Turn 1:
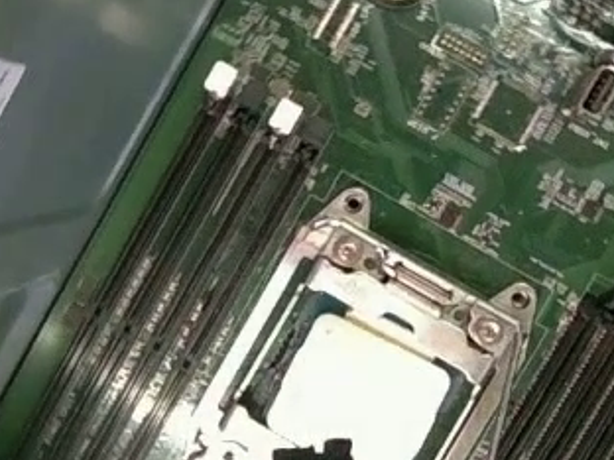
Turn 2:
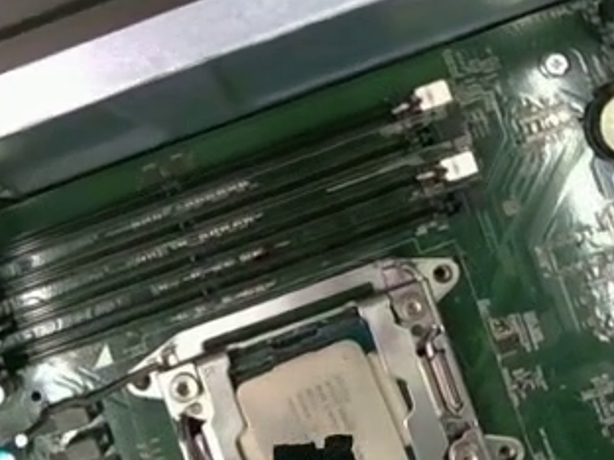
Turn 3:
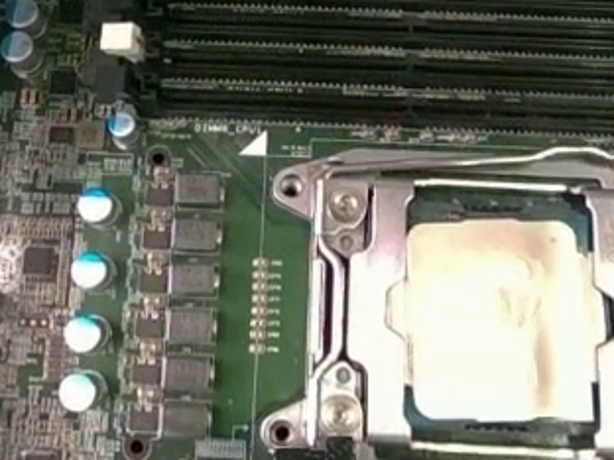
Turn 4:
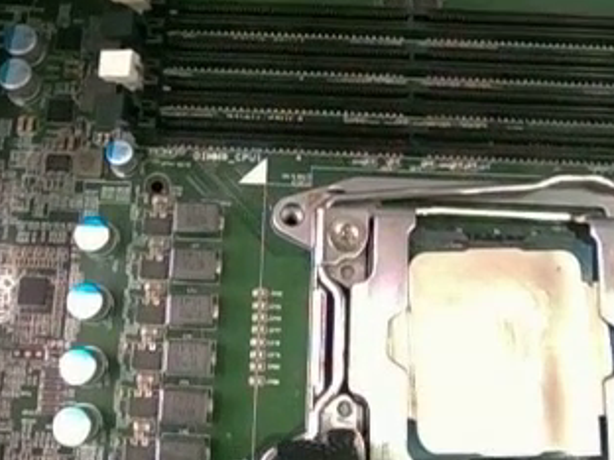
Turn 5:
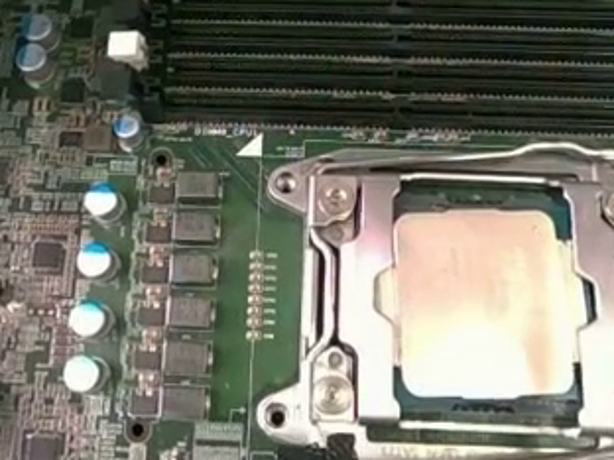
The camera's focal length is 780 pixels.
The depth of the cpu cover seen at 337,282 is 7 inches.
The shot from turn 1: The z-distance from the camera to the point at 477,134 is 9 inches.
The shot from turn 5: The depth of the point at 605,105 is 8 inches.
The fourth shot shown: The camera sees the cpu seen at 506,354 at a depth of 7 inches.
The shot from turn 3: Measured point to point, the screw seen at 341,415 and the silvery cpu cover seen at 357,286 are 1 inch apart.
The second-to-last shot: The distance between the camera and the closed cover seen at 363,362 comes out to 7 inches.
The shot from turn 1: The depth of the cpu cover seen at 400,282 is 9 inches.
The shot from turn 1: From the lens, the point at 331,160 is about 9 inches away.
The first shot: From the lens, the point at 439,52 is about 9 inches away.
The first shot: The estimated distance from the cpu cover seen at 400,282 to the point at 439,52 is 3 inches.
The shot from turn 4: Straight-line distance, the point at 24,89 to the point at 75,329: 2 inches.
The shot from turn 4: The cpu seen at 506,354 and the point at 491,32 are 3 inches apart.
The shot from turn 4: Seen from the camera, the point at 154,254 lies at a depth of 7 inches.
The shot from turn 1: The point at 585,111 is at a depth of 9 inches.
